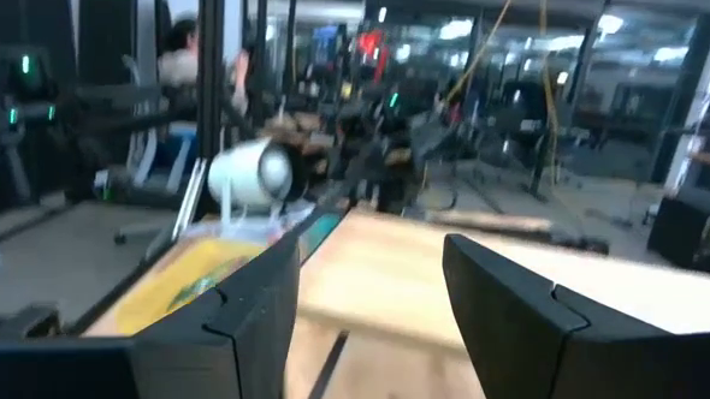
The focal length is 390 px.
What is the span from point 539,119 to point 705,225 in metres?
1.91

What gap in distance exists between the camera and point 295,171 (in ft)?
2.17

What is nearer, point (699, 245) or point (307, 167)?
point (307, 167)

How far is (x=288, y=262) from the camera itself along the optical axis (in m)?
0.09

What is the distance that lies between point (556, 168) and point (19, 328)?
4734 mm

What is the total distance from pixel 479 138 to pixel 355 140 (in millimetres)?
4064

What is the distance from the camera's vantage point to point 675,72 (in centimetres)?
391.5

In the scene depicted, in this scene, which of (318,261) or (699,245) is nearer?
(318,261)

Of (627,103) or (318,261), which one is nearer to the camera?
(318,261)

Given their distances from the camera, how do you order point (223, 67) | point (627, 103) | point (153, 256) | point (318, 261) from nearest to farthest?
point (318, 261) → point (153, 256) → point (223, 67) → point (627, 103)

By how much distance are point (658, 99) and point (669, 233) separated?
5.988 ft

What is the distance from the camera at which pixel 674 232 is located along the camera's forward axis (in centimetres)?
288.1

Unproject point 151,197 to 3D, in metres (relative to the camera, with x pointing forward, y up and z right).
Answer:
(0.789, 0.004, -0.418)

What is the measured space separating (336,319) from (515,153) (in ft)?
14.84

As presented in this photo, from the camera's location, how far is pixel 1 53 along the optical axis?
57.7 cm

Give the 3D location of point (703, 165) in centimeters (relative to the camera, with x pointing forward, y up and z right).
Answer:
(305.4, 26.2, 265.6)

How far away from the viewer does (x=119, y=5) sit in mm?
3152

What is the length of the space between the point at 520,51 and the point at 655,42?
1243 mm

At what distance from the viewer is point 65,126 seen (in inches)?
26.77

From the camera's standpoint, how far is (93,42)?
10.437 feet

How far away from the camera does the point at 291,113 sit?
241.5cm

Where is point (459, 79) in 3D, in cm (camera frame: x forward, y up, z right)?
(418.9, 127.5, 110.4)

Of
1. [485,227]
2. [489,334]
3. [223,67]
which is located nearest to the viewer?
[489,334]
